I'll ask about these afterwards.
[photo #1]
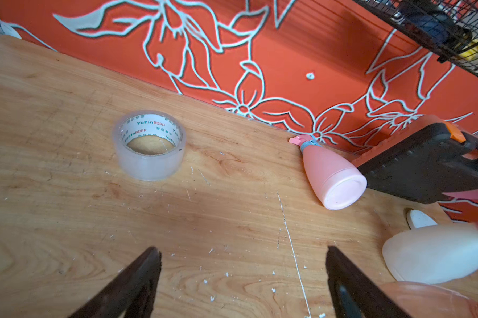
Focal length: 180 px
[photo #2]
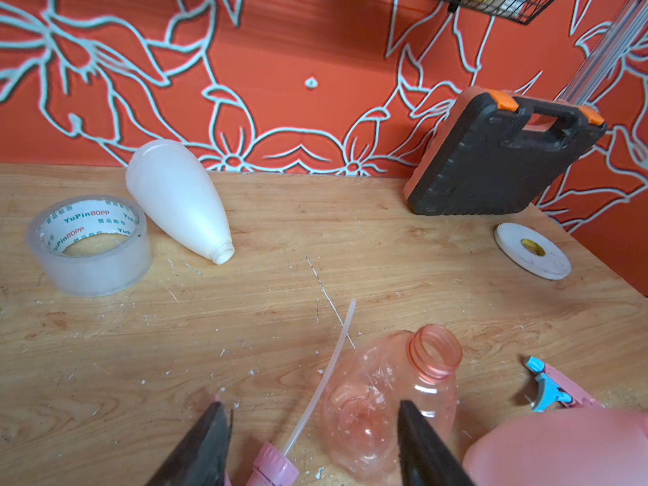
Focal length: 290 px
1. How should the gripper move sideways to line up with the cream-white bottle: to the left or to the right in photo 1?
right
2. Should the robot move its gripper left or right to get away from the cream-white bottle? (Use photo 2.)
right
